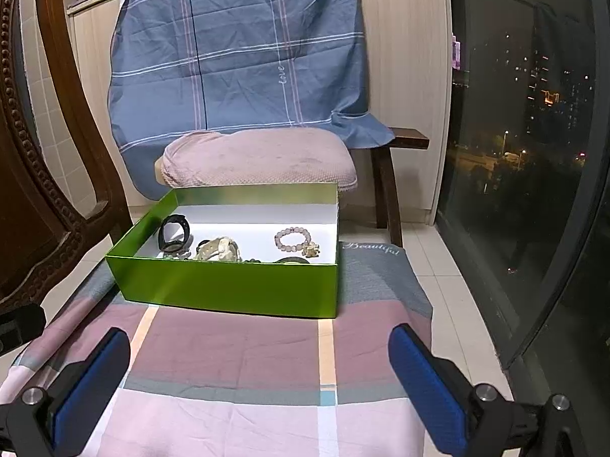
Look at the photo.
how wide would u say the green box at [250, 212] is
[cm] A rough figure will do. 30 centimeters
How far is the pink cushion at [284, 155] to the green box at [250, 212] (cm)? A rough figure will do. 15 centimeters
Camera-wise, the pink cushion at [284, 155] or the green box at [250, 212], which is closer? the green box
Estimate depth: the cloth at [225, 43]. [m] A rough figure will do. 0.92 meters
